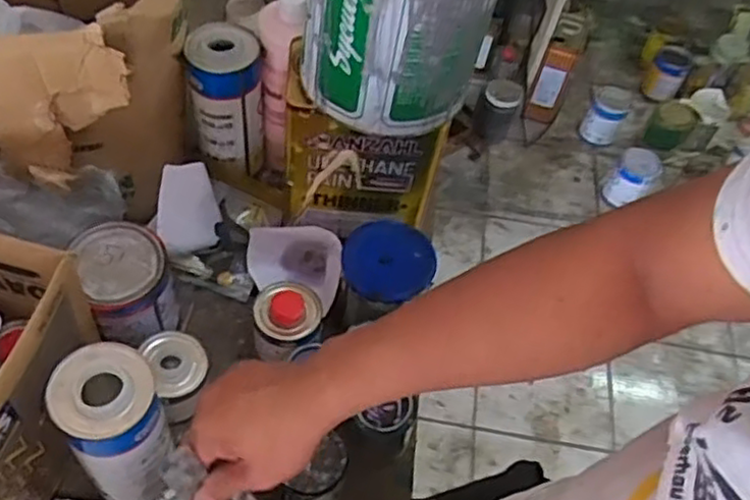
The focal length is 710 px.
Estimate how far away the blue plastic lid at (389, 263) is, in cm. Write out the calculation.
Opposite edges: (341, 263), (437, 263)
Physical size ≈ 10.2 cm
Apparent size = 437 − 341 = 96 px
Depth = focal length × physical size / apparent size = 710 × 10.2 / 96 = 75.4 cm
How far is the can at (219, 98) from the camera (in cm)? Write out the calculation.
Opposite edges: (223, 21), (227, 168)
Physical size ≈ 17.6 cm
Apparent size = √((227 − 223)² + (168 − 21)²) = 147 px
Depth = focal length × physical size / apparent size = 710 × 17.6 / 147 = 85.0 cm
